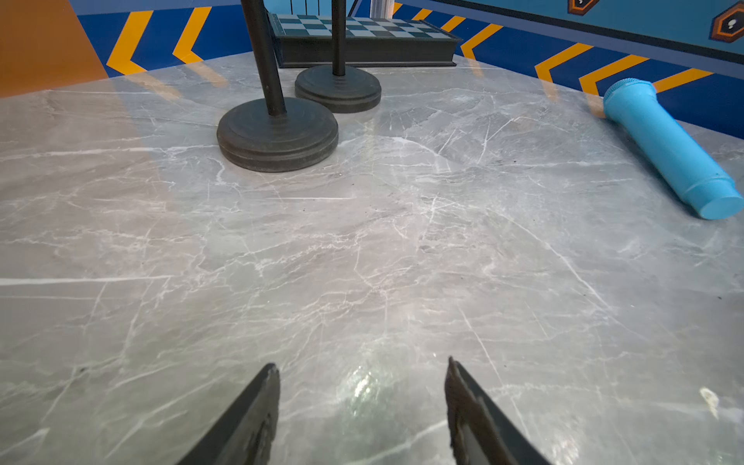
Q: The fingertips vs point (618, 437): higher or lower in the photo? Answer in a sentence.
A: In the photo, the fingertips appear higher than point (618, 437).
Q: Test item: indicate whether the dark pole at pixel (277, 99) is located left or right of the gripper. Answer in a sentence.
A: The dark pole at pixel (277, 99) is positioned to the gripper's left.
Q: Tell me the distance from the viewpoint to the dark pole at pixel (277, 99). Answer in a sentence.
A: The dark pole at pixel (277, 99) sits 23.8 centimetres from the camera.
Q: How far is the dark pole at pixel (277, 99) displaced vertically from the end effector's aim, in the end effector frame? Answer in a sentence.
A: In the tool frame, the dark pole at pixel (277, 99)'s up/down displacement from the approach line is 7.9 centimetres up.
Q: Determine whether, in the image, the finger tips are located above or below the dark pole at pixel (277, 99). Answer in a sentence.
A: The finger tips appear below the dark pole at pixel (277, 99) in the image.
